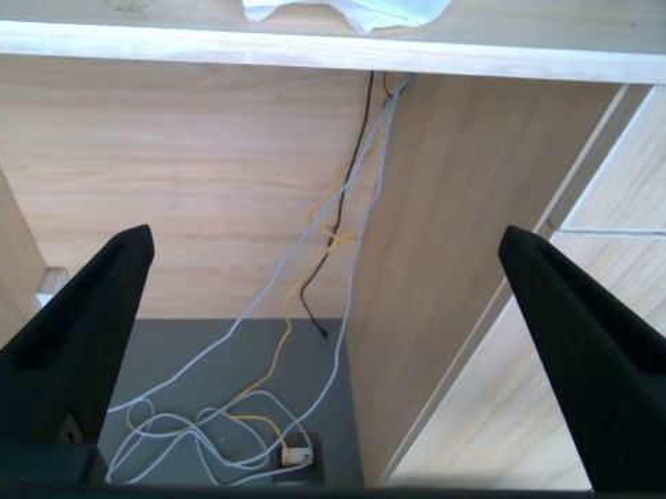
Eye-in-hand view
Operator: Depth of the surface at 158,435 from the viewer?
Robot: That's 106.2 centimeters.
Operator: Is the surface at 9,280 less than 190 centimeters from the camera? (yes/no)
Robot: Yes
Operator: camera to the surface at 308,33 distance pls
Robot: Somewhere near 23.9 centimeters.
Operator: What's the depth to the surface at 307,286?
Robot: Its depth is about 120.0 centimeters.
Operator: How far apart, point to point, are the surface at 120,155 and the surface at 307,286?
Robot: They're about 54.3 centimeters apart.
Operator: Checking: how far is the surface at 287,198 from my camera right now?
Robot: Estimated at 99.7 centimeters.
